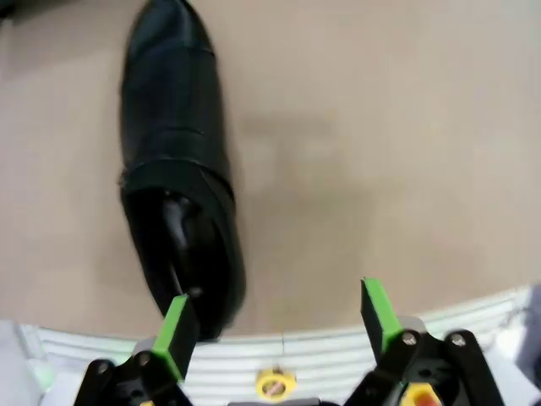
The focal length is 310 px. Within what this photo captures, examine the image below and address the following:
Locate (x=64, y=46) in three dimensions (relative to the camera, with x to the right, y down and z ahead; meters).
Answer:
(-0.206, -0.159, 0.225)

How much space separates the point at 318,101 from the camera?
253mm

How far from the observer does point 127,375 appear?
0.087 m

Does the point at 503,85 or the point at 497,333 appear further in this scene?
the point at 497,333

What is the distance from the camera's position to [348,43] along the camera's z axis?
0.244 meters

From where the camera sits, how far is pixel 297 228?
0.273m

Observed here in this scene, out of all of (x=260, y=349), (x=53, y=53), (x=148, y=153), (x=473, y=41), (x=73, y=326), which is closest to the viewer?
(x=148, y=153)

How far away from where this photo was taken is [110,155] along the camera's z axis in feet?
0.820

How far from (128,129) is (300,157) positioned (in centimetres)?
14.2

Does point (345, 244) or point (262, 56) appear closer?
point (262, 56)

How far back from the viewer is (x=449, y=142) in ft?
0.874

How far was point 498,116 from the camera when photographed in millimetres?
264

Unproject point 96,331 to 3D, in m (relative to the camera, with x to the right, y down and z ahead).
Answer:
(-0.194, 0.136, 0.281)

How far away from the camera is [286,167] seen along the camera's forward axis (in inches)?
10.32

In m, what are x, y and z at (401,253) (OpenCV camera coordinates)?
(0.127, 0.045, 0.283)

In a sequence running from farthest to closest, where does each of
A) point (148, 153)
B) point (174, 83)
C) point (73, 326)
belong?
1. point (73, 326)
2. point (174, 83)
3. point (148, 153)

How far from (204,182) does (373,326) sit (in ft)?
0.387

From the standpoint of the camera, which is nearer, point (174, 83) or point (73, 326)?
point (174, 83)

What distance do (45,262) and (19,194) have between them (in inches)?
3.09

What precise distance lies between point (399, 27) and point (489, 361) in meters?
0.583

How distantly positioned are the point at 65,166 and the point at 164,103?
144 millimetres

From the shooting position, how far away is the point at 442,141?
0.872 feet
